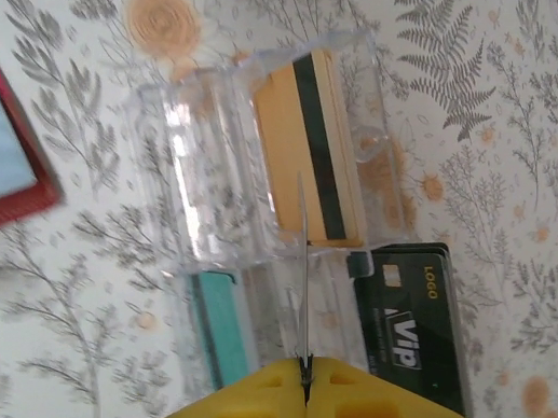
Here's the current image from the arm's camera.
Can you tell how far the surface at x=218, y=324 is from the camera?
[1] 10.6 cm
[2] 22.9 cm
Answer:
2
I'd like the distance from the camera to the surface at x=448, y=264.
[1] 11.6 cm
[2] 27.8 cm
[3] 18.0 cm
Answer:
3
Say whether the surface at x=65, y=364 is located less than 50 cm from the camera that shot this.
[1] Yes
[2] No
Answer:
1
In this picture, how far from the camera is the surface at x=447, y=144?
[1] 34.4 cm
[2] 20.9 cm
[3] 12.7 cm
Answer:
1
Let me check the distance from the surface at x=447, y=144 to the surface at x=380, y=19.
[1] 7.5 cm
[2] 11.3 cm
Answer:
2
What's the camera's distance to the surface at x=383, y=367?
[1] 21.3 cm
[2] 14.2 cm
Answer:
1
